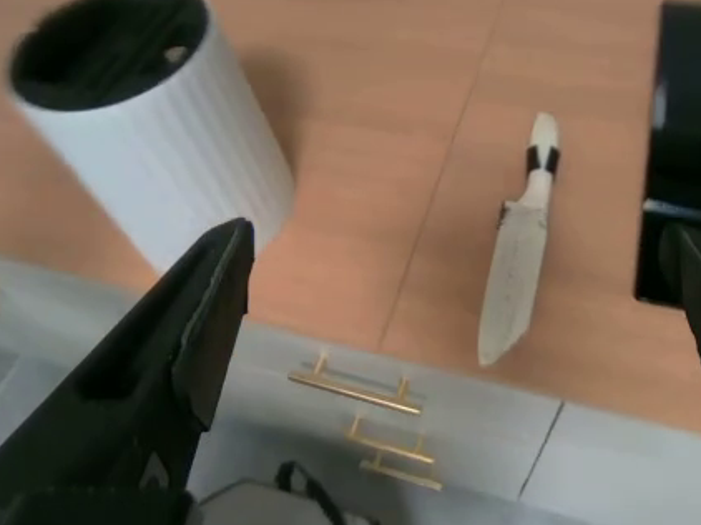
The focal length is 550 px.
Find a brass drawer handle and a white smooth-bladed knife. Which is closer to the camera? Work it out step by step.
Brass drawer handle: pixel (311, 377), depth ≈ 59.2 cm
White smooth-bladed knife: pixel (525, 215), depth ≈ 49.3 cm
Compare the depths: 49.3 < 59.2
Closer: white smooth-bladed knife
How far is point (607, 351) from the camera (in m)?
0.439
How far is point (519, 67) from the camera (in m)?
0.611
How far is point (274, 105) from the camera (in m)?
0.615
